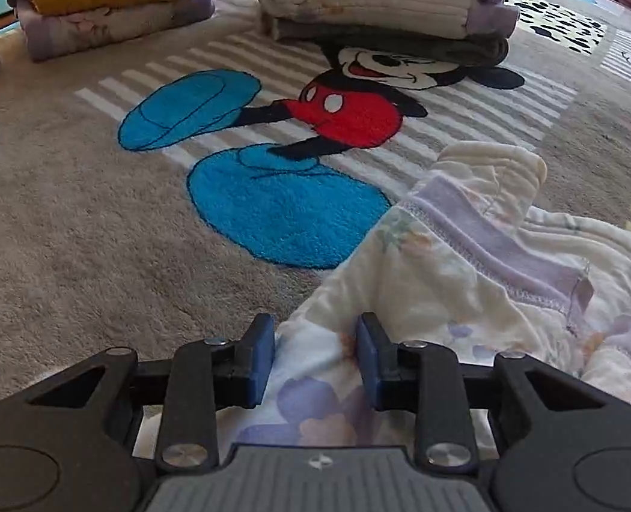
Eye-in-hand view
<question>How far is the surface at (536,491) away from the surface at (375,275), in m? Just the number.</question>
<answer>0.098</answer>
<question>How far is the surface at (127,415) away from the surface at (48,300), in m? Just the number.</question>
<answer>0.136</answer>
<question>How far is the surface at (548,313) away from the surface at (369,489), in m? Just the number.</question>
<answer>0.107</answer>
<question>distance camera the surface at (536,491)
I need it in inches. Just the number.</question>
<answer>2.0</answer>
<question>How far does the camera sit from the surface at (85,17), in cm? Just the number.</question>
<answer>36.2</answer>
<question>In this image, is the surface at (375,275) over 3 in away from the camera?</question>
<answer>yep</answer>
